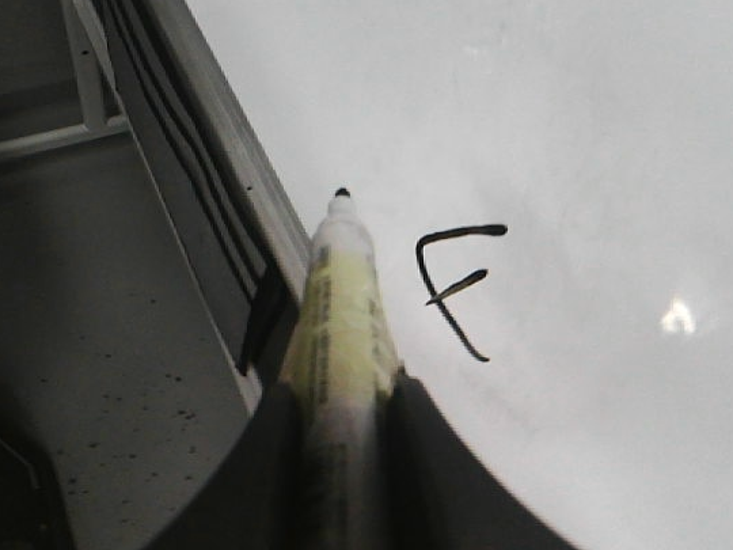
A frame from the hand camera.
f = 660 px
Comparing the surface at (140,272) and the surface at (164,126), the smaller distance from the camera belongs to the surface at (164,126).
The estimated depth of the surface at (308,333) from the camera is 0.127 m.
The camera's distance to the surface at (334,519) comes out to 0.091 m.
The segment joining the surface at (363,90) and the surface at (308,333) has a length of 0.191 m.
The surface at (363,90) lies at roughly 0.293 m from the camera.
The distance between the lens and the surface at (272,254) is 0.314 m.
